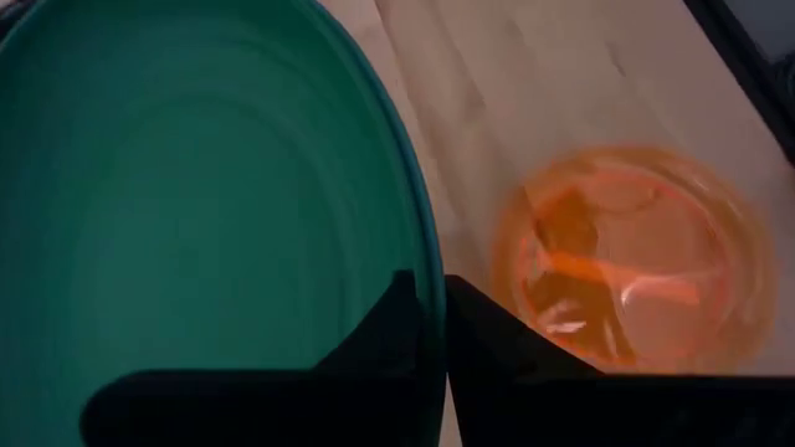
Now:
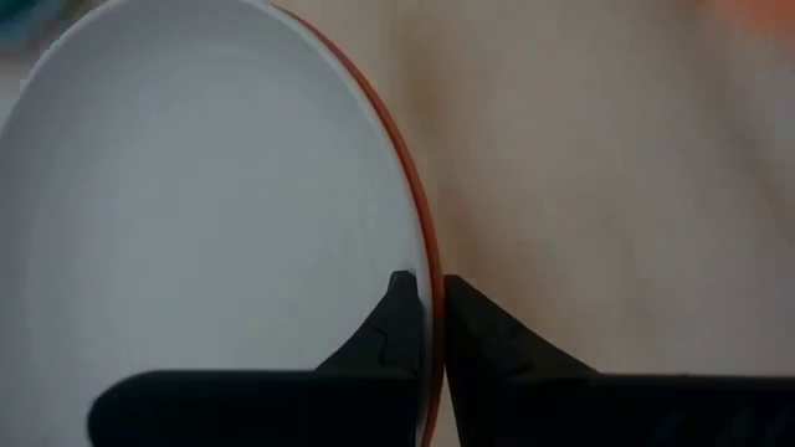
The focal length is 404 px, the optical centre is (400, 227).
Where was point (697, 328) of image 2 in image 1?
out of view
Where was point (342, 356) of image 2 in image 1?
on the gripper
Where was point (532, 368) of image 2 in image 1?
on the gripper
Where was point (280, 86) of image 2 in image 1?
out of view
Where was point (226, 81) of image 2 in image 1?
out of view
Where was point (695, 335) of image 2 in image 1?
out of view
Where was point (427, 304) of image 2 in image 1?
on the gripper
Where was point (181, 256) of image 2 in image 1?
out of view
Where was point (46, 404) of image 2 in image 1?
out of view
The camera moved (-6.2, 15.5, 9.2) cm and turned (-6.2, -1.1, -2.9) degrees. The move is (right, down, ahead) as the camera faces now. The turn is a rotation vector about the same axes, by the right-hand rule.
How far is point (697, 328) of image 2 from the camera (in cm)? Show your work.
Match in image 1: out of view, so can't triangulate
Depth by eye: about 16.1 cm
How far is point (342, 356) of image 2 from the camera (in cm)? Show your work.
Match in image 1: it moves with the camera, so can't triangulate
Depth by eye: about 6.3 cm
